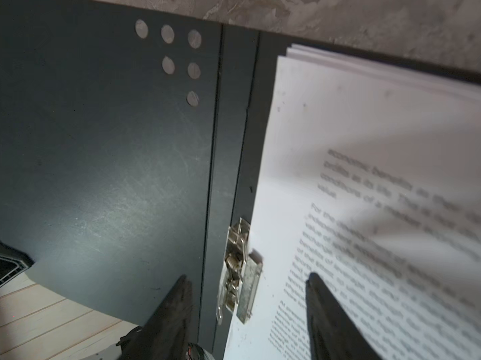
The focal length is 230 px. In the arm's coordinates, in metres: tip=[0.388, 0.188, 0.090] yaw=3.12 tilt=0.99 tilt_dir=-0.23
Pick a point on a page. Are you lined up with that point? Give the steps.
Page: pixel (418, 194)
Going straight down, the gripper lands at: (310, 247)
Gap right in the image ~ 0.036 m
Gap up in the image ~ 0.040 m
Image right, in the arm's axes = (cos(yaw), sin(yaw)) = (cos(3.12), sin(3.12)) = (-1.000, 0.022)
Image up, in the arm's axes = (-sin(yaw), cos(yaw)) = (-0.022, -1.000)
Move = gap right * image right + gap up * image up = 0.036 * (-1.000, 0.022) + 0.040 * (-0.022, -1.000) = (-0.037, -0.039) m
Goal = tip + move = (0.388, 0.188) + (-0.037, -0.039) = (0.351, 0.149) m
Length of the move = sqrt((-0.037)**2 + (-0.039)**2) = 0.054 m
Lined up (within 0.02 m)? 0.054 >= 0.02, so no
